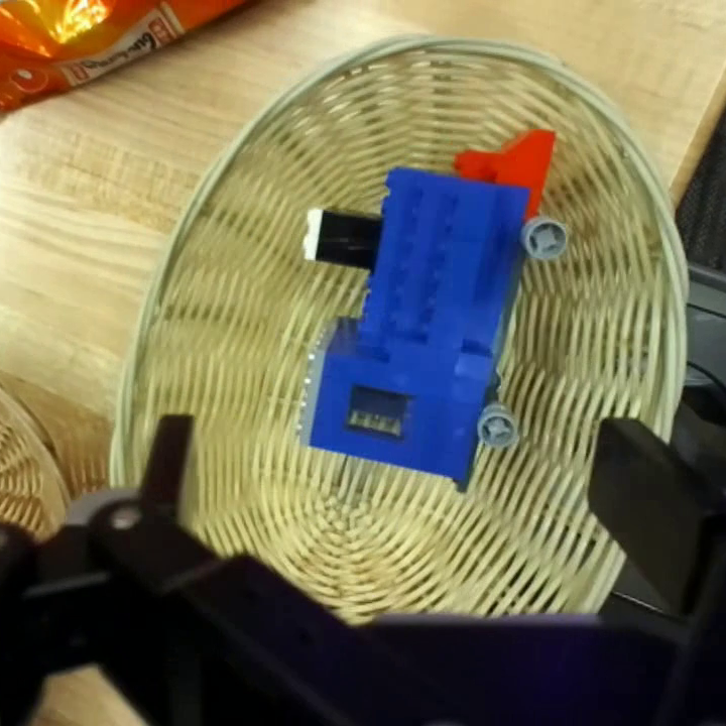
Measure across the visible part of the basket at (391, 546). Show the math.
Real size ≈ 15.8 cm
Edge pixels: (173, 238), (672, 420)
Size in pixels = √((672 - 173)² + (420 - 238)²) = 531 px
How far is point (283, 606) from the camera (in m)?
0.087
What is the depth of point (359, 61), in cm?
22.1
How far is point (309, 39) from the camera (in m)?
0.275
